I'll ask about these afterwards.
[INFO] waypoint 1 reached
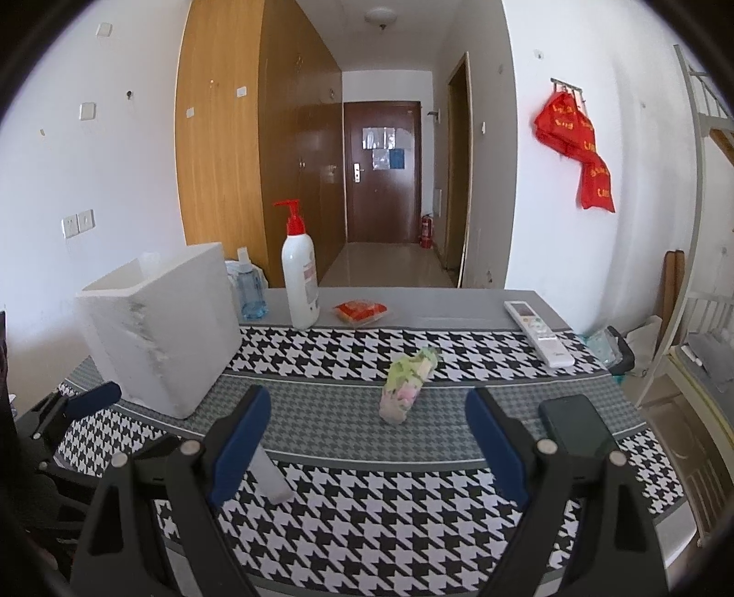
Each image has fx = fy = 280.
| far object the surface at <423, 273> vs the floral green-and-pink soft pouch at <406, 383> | The surface at <423, 273>. |
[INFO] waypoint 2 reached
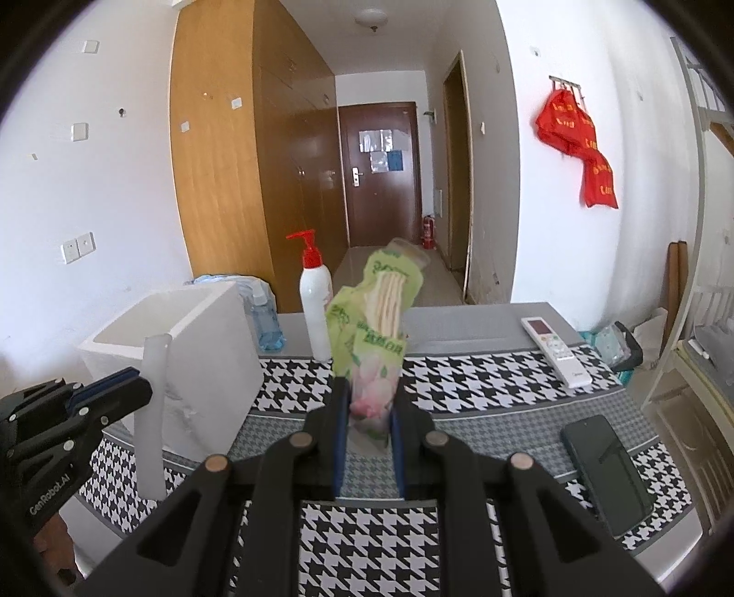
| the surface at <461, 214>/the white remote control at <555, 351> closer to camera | The white remote control at <555, 351>. |
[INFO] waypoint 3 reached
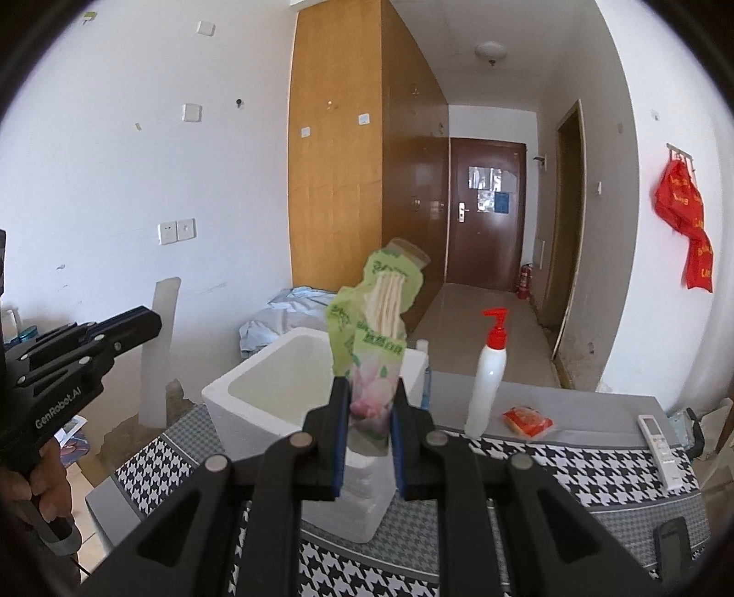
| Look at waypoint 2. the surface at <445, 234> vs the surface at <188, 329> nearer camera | The surface at <188, 329>. |
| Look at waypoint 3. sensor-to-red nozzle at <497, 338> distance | 34cm. |
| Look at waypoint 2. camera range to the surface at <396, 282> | 12cm. |
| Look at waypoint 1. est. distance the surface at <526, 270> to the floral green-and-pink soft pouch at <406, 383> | 129cm. |
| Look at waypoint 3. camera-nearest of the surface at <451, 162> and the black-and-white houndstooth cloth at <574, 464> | The black-and-white houndstooth cloth at <574, 464>. |
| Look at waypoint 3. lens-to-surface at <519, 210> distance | 310cm. |
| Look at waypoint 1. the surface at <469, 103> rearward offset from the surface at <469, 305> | 102cm. |
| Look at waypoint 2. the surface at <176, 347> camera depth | 21cm. |
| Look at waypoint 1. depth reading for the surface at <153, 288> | 21cm. |
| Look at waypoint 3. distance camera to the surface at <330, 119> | 125cm. |
